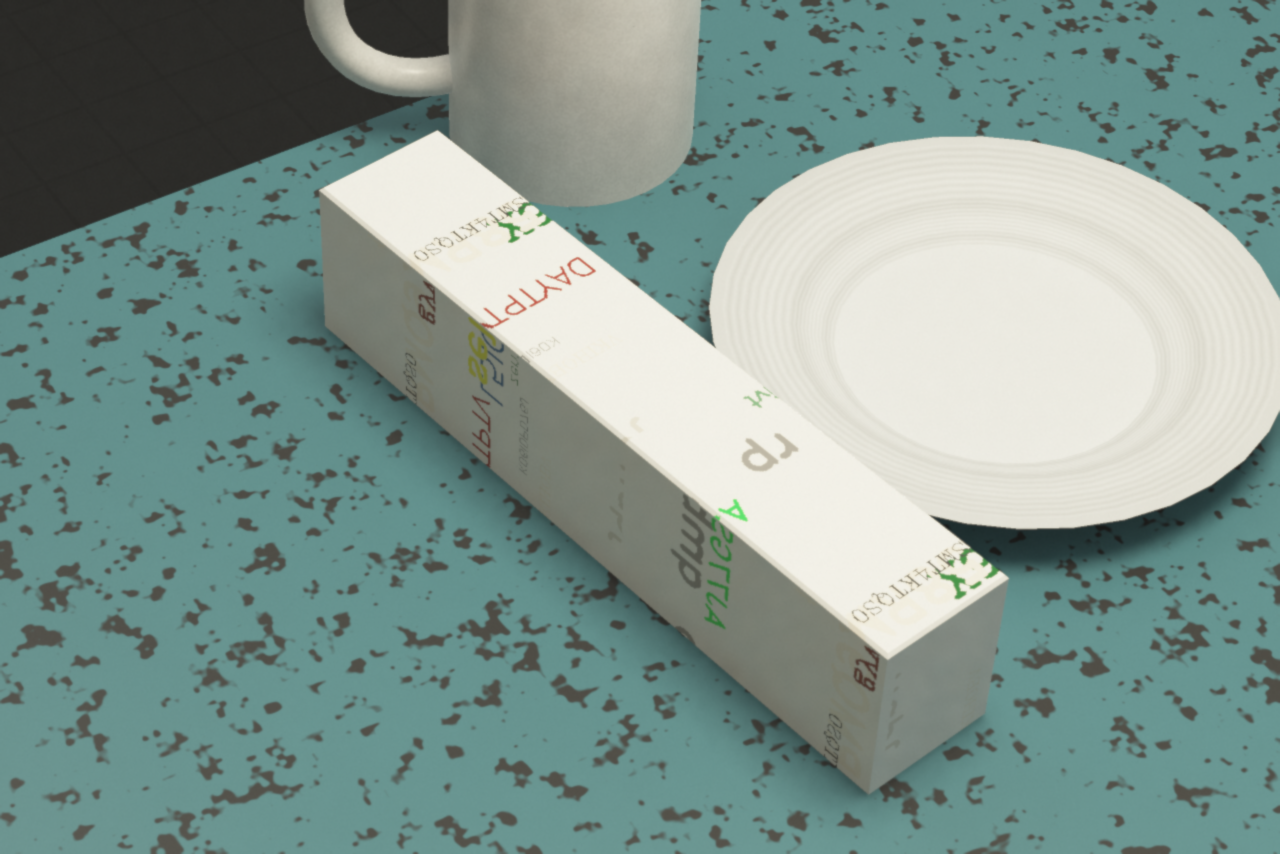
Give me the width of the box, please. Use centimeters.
5.7 centimeters.

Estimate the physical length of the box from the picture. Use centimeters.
19.8 centimeters.

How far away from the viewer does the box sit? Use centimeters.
67.3 centimeters.

